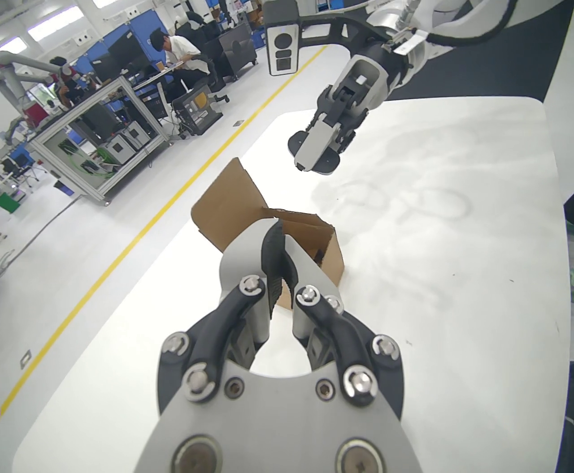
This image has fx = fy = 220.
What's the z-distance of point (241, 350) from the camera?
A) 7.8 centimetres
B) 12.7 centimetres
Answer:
A
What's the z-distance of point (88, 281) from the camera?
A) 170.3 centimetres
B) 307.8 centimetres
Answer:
A
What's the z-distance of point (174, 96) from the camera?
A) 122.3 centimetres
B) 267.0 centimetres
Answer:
B
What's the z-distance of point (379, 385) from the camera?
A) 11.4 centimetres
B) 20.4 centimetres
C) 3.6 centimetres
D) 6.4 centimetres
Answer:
D
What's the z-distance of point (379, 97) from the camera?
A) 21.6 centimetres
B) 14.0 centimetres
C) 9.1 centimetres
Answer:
A
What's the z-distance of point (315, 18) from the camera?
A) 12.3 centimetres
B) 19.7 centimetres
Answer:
B
